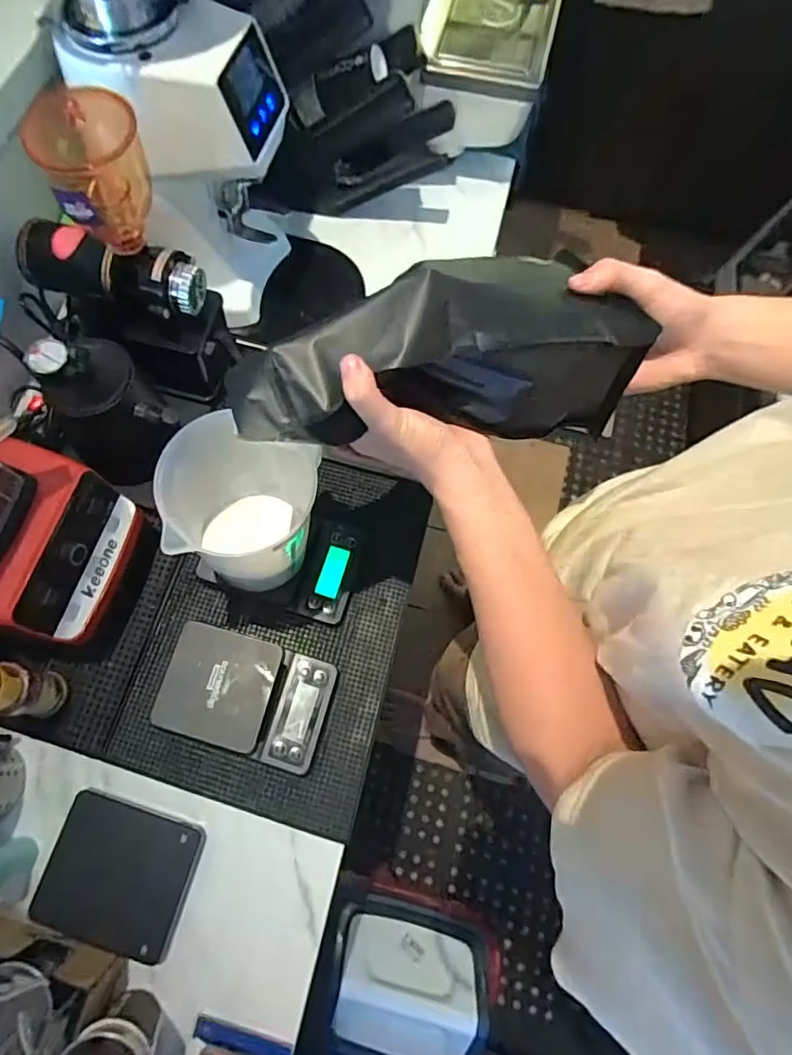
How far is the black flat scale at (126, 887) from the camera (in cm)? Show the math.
Opposite edges: (141, 806), (92, 946)
Actual size ≈ 15.9 cm
Size in pixels = √((141 − 92)² + (946 − 806)²) = 148 px
Focal length ≈ 550 px
Distance from the camera = focal length × actual size ÷ size in pixels = 550 × 15.9 ÷ 148 = 59.1 cm
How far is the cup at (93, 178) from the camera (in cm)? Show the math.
Opposite edges: (44, 87), (141, 248)
Actual size ≈ 18.9 cm
Size in pixels = √((141 − 44)² + (248 − 87)²) = 188 px
Distance from the camera = focal length × actual size ÷ size in pixels = 550 × 18.9 ÷ 188 = 55.3 cm
